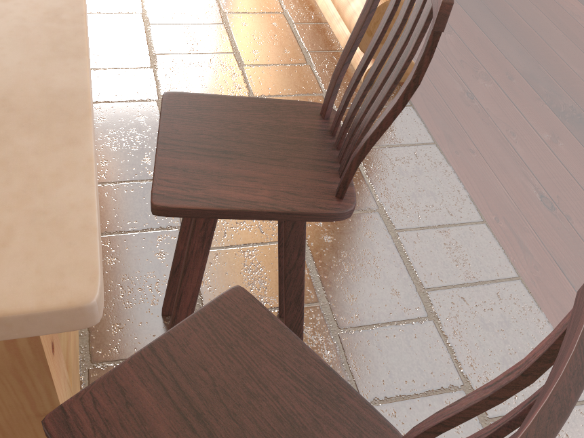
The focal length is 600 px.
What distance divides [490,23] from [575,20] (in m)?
0.65

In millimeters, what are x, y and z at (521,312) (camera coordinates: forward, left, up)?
(2234, -847, -347)

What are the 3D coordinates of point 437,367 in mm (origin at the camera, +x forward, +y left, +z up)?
(2018, -488, -496)

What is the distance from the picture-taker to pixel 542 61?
3.59 meters

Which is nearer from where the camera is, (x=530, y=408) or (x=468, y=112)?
(x=530, y=408)

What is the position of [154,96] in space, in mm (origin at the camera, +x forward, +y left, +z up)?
(2835, 650, 578)

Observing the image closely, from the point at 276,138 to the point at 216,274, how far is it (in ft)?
2.97

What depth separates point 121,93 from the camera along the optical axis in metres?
2.81

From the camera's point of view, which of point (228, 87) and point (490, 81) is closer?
point (228, 87)

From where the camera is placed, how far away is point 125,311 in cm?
199

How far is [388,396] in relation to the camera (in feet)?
6.28

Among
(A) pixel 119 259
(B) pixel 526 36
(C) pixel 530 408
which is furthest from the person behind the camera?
(B) pixel 526 36

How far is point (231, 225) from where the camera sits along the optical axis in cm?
233

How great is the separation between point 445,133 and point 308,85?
73 centimetres

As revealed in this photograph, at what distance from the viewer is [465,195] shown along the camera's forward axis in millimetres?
2652

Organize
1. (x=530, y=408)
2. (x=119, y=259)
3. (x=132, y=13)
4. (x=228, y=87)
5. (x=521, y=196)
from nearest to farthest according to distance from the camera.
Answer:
(x=530, y=408), (x=119, y=259), (x=521, y=196), (x=228, y=87), (x=132, y=13)

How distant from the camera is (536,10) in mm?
4069

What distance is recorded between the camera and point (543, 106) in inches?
128

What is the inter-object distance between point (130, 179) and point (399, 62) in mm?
1564

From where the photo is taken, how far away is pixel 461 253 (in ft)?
7.88

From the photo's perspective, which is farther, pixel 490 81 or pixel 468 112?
pixel 490 81

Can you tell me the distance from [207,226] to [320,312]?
877mm

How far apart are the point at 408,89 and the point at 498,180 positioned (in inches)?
73.8
